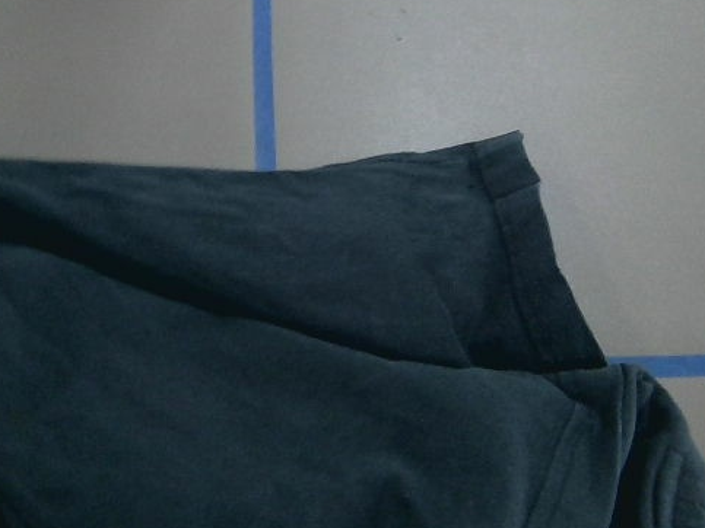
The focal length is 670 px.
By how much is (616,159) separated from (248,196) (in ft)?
0.622

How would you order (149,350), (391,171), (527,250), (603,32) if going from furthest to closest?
1. (603,32)
2. (391,171)
3. (527,250)
4. (149,350)

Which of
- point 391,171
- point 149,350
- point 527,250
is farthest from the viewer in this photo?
point 391,171

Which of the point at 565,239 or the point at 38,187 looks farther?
the point at 565,239

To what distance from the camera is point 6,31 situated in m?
0.340

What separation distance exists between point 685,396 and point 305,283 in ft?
0.566

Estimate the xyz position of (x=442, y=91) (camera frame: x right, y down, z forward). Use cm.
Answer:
(4.8, -9.1, 35.6)

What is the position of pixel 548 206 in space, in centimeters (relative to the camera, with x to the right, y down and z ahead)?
(9.6, -2.8, 33.4)

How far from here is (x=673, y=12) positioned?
399 millimetres

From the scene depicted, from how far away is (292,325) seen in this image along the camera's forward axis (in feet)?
0.907

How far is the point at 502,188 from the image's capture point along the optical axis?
1.040 feet

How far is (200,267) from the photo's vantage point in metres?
0.277

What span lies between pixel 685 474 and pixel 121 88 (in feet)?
0.993

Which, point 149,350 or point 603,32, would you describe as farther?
point 603,32

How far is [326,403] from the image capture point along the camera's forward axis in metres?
0.274

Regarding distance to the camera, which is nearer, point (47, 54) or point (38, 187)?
point (38, 187)

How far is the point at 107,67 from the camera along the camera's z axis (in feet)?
1.107

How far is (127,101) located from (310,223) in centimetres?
11.7

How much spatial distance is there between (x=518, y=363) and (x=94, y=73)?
247mm

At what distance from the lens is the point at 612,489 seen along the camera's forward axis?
0.247 meters

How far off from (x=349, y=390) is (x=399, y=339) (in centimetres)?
2.9

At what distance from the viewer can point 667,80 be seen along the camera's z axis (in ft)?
1.233

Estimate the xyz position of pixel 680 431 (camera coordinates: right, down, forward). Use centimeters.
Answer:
(12.6, 6.4, 26.3)
